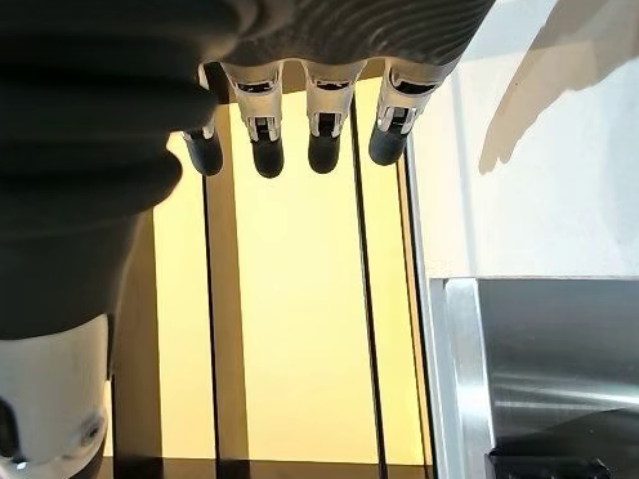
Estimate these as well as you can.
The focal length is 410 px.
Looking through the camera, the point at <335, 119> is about 159 millimetres away.
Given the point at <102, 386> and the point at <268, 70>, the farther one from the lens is the point at <268, 70>.
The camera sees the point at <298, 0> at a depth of 74 millimetres.
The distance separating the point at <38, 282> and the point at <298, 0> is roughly 61 millimetres.
